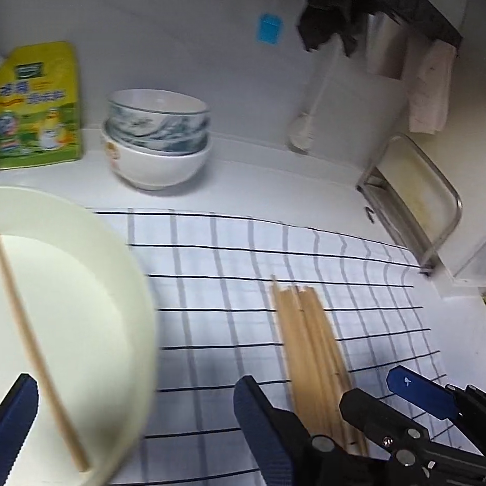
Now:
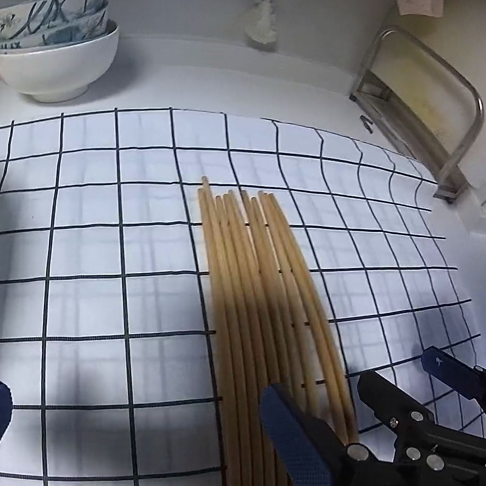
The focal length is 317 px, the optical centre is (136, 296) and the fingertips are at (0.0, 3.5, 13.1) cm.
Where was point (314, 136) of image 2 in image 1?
[338, 240]
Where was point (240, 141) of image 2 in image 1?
[293, 246]
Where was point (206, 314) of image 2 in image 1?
[284, 371]
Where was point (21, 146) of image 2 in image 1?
[141, 235]
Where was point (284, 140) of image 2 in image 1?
[319, 245]
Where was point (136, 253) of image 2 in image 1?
[241, 331]
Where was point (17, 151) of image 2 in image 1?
[139, 238]
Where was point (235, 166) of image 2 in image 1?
[290, 265]
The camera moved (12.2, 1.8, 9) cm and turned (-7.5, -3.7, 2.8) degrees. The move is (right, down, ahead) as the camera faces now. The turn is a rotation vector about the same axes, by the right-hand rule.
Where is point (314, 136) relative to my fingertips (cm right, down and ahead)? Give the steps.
In image 1: (338, 240)
Lens distortion: too large to triangulate
Estimated depth ≈ 23.3 cm
Right of the camera ≈ 16.5 cm
Down from the camera ≈ -14.8 cm
Offset = (right, down, depth) - fingertips = (16.5, -14.8, 23.3) - (0.0, 3.5, 13.1) = (16.5, -18.3, 10.2) cm
If I closed now, would that point be between the fingertips? no
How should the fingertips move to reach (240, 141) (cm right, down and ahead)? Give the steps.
In image 1: (293, 246)
Lens distortion: too large to triangulate
Estimated depth ≈ 24.0 cm
Right of the camera ≈ 9.0 cm
Down from the camera ≈ -13.4 cm
Offset = (right, down, depth) - fingertips = (9.0, -13.4, 24.0) - (0.0, 3.5, 13.1) = (9.0, -16.9, 10.9) cm
If I closed now, would that point be between the fingertips? no
